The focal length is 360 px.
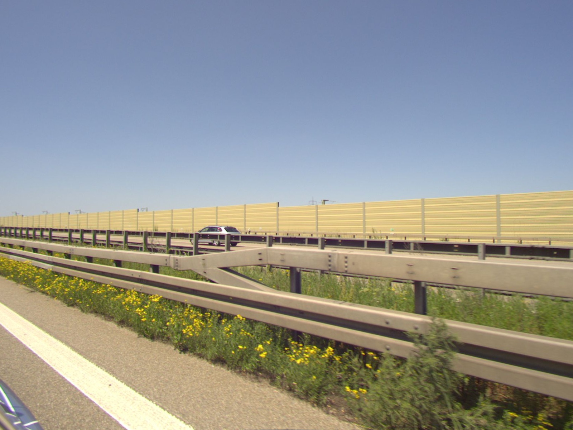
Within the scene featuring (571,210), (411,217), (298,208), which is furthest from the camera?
(298,208)

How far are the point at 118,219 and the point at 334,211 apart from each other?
4367 cm

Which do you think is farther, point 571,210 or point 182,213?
point 182,213

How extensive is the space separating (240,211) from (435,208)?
70.9 feet

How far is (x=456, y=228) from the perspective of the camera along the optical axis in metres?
25.5

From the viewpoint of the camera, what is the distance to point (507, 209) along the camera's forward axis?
23459 mm

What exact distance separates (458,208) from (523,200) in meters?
3.87

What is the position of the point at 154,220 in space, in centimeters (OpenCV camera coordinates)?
(-1963, 82, 5304)

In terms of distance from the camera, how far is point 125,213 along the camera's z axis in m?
59.2

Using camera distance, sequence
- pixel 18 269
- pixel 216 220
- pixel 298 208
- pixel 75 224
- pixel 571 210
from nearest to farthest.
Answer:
pixel 18 269 < pixel 571 210 < pixel 298 208 < pixel 216 220 < pixel 75 224

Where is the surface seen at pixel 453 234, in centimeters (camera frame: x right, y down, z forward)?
(1196, 135, 2559)

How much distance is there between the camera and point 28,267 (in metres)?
9.18

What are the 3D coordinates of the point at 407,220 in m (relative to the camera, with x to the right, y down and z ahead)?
(9.41, 0.45, 27.85)

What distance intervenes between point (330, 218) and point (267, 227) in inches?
314

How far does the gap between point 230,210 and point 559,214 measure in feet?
101

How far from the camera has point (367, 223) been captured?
30.1 m

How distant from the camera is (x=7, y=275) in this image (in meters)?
9.02

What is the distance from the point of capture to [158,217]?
5218cm

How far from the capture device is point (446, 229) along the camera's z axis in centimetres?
2594

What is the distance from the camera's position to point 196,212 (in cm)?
4617

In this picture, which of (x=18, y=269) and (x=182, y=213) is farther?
(x=182, y=213)

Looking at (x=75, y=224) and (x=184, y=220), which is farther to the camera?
(x=75, y=224)

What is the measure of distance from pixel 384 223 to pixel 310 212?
7.61m
